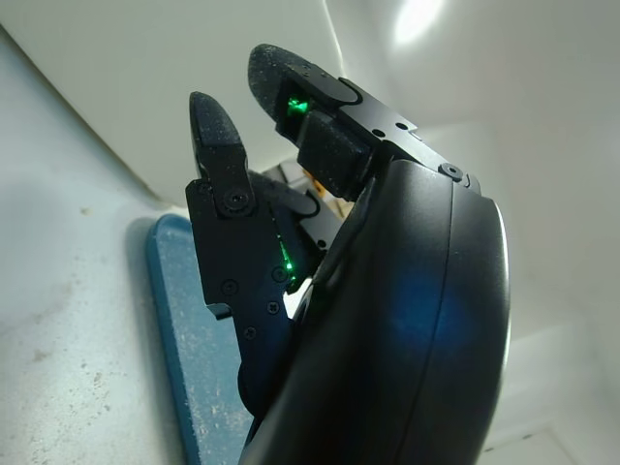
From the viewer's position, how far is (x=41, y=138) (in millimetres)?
156

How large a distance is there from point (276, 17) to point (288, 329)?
0.721 feet

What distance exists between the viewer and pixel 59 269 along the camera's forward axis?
0.447ft

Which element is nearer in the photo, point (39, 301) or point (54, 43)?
point (39, 301)

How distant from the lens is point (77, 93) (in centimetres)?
19.7

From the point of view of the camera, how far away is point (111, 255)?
16.8 cm

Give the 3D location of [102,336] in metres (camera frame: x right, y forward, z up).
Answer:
(-0.097, 0.142, -0.054)

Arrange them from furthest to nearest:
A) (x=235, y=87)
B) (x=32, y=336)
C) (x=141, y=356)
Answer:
(x=235, y=87), (x=141, y=356), (x=32, y=336)

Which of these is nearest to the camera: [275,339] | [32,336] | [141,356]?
[275,339]

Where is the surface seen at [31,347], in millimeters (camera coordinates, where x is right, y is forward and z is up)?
(-106, 112, -47)

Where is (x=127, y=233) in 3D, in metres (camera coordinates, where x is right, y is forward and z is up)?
(-0.111, 0.187, -0.004)

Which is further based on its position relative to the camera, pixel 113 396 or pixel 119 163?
pixel 119 163

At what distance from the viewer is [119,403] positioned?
136mm

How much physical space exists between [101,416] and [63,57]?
21.4cm

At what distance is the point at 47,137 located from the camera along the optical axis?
162 mm

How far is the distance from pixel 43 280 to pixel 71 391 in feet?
0.162

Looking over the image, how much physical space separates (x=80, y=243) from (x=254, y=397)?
0.140 metres

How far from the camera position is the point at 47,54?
0.597 feet

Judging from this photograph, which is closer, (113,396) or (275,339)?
(275,339)

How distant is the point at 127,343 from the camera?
0.153m

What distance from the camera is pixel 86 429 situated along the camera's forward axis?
0.118 m

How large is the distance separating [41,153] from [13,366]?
10.8 centimetres

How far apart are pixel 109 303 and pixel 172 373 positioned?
5.4 cm
